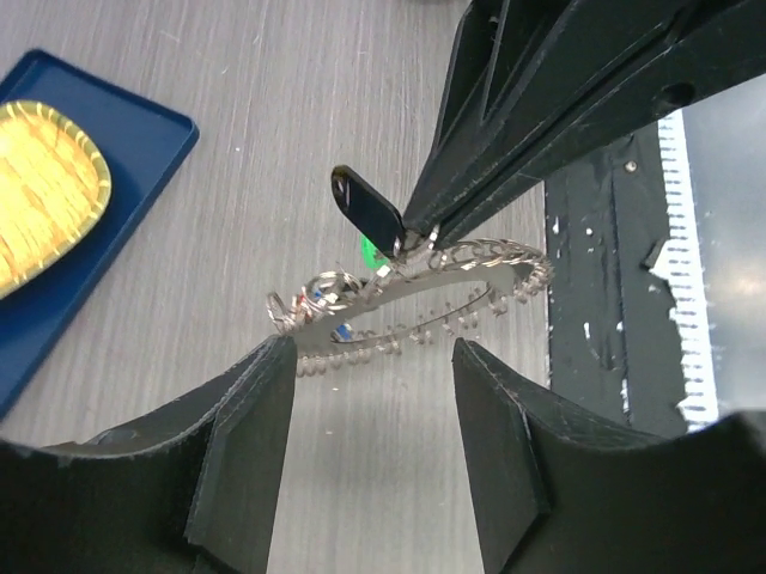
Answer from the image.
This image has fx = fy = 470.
Please estimate how far the black key tag located at [365, 208] lies ahead of the gripper tips along its pointing axis. I need it in m.

Along the tool axis, the black key tag located at [365, 208] sits beyond the tool tip by 0.050 m.

How far to the side of the end effector does the black key tag located at [365, 208] lie in m?

The lateral offset of the black key tag located at [365, 208] from the gripper fingertips is 0.003 m left.

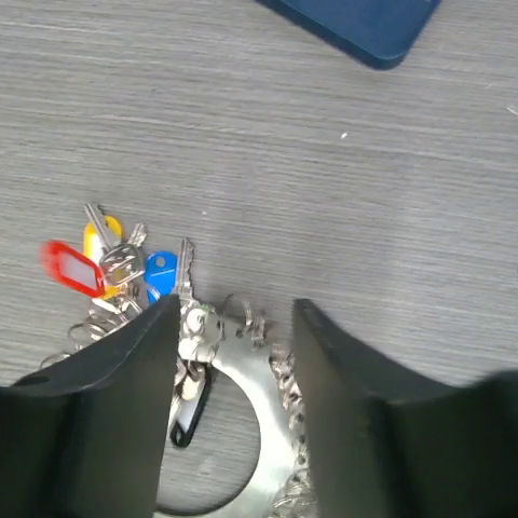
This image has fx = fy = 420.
Please estimate how far the yellow tag located at [92, 242] lies ahead of the gripper tips along its pointing axis. I need it in m.

Along the tool axis, the yellow tag located at [92, 242] sits beyond the tool tip by 0.082 m.

How far to the side of the end effector does the blue tray located at [377, 31] lie in m?

The lateral offset of the blue tray located at [377, 31] from the gripper fingertips is 0.079 m right.

